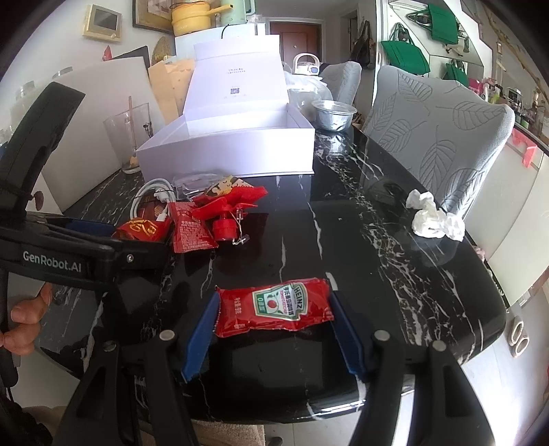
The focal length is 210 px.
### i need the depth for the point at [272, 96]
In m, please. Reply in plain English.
The point at [272, 96] is at a depth of 0.367m.

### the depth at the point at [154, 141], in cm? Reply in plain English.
The depth of the point at [154, 141] is 25.3cm.

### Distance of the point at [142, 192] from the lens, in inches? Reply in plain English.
The estimated depth of the point at [142, 192] from the camera is 7.8in.

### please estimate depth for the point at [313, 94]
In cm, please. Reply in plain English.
The range from the camera to the point at [313, 94] is 38.3cm.

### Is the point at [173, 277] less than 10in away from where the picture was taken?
yes

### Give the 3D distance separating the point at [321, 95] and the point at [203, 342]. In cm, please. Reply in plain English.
Straight-line distance, the point at [321, 95] to the point at [203, 342]: 50.3cm.

